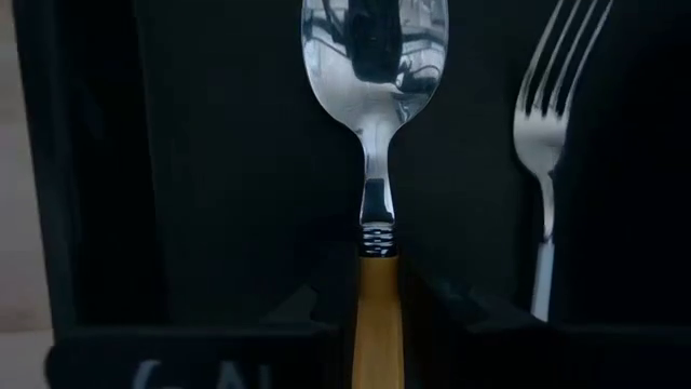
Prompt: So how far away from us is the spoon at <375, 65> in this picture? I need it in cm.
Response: 10 centimeters

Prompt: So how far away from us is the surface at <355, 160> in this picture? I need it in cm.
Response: 12 centimeters

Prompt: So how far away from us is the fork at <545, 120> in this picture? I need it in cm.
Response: 13 centimeters

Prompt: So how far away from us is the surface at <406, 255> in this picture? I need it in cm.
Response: 9 centimeters

